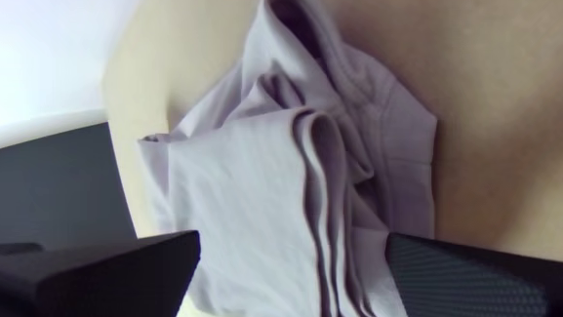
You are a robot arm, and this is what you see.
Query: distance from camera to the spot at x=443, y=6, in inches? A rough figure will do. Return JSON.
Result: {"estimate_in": 4}
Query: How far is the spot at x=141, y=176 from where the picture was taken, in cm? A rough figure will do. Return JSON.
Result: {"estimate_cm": 51}
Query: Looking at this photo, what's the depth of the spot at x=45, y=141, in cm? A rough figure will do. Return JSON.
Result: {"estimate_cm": 135}
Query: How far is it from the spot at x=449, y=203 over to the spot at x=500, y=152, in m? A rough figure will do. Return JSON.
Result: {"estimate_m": 0.03}
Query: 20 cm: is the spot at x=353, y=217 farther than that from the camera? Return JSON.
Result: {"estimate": false}
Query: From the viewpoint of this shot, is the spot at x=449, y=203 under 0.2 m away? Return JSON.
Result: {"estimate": true}
